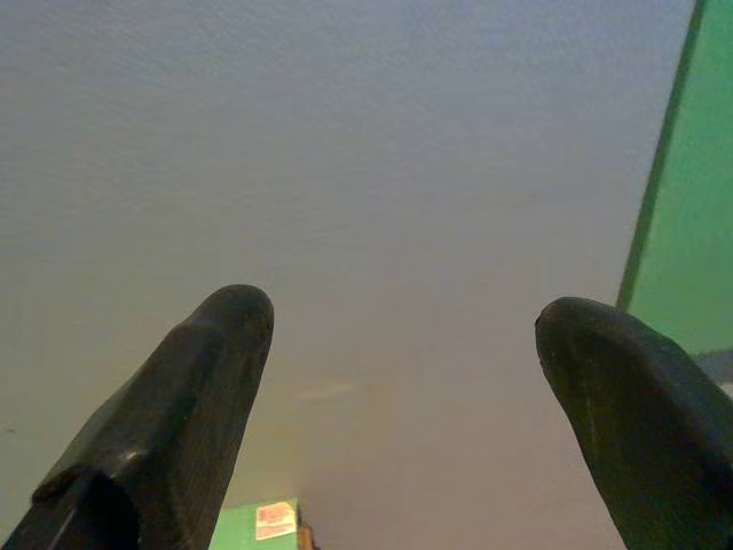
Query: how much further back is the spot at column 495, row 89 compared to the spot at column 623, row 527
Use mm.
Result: 157 millimetres
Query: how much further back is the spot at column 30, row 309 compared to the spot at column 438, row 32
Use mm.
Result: 53 millimetres
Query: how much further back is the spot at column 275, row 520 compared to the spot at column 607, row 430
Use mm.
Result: 274 millimetres
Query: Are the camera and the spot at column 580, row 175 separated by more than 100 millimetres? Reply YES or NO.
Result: YES
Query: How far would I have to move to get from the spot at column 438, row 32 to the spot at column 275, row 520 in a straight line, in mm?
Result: 343 millimetres
